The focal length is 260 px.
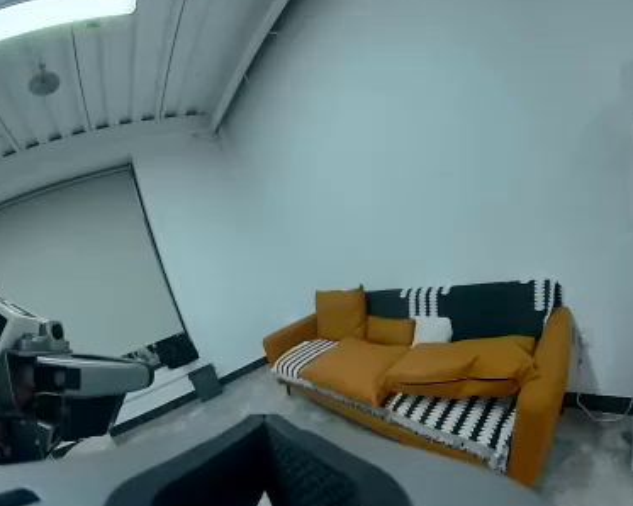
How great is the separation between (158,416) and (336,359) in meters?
1.881

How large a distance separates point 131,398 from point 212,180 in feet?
7.760

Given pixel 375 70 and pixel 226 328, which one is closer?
pixel 375 70

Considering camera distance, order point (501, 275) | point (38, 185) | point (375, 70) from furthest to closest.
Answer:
point (38, 185)
point (375, 70)
point (501, 275)

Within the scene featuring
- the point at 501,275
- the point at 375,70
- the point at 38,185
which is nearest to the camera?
the point at 501,275

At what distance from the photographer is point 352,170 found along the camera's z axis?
5.452ft

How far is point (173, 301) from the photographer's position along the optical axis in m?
2.279

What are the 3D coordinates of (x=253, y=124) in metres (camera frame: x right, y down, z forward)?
(-0.563, -1.247, 2.317)

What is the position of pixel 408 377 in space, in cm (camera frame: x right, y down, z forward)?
(34.0, 43.2, 84.4)

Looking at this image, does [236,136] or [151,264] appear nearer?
[151,264]

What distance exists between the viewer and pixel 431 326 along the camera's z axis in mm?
1303

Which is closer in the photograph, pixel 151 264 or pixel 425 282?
pixel 425 282

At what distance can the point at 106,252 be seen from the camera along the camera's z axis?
1978 mm

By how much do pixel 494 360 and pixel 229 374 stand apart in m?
2.343

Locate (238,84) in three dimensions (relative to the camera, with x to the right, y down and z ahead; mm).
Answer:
(-667, -1612, 2149)

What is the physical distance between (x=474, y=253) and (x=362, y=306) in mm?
738

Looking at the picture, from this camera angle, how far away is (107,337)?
181.5 centimetres

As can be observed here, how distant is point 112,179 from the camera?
7.039ft

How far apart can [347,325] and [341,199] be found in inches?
33.57

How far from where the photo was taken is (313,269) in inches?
86.43

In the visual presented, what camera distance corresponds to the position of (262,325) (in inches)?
103.89

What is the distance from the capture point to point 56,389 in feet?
0.423

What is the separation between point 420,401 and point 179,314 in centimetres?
226.5
